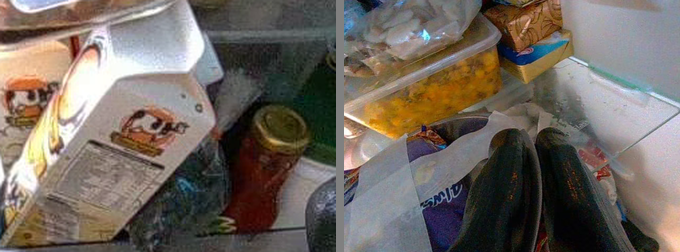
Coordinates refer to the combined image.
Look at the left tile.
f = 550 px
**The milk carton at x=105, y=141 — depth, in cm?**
around 31.1 cm

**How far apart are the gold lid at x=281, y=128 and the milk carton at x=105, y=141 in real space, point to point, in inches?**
around 4.7 in

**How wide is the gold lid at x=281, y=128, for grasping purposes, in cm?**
around 3.7 cm

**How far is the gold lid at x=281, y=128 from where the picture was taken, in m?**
around 0.349 m

